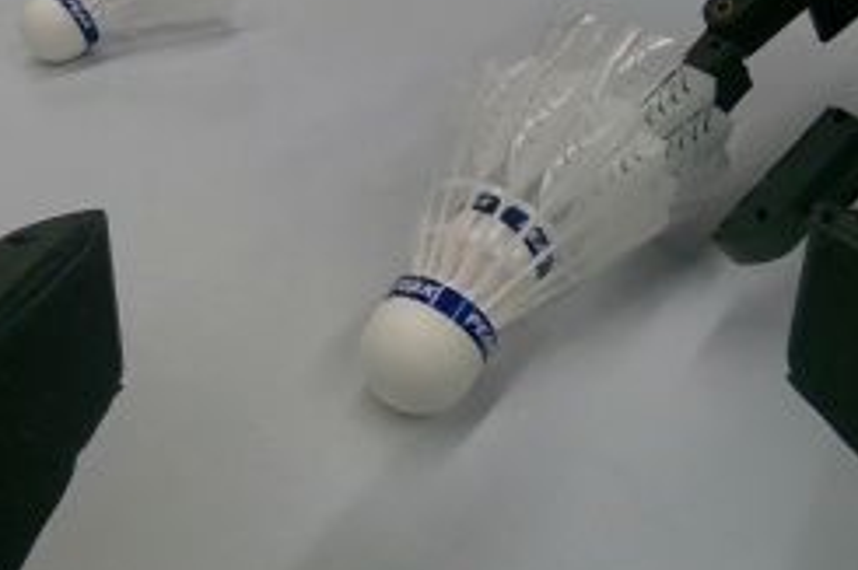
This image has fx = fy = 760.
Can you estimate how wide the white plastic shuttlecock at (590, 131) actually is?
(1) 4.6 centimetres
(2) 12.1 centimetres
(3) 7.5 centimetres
(1) 4.6 centimetres
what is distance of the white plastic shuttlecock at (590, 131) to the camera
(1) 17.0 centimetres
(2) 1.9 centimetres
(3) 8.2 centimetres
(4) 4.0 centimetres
(1) 17.0 centimetres
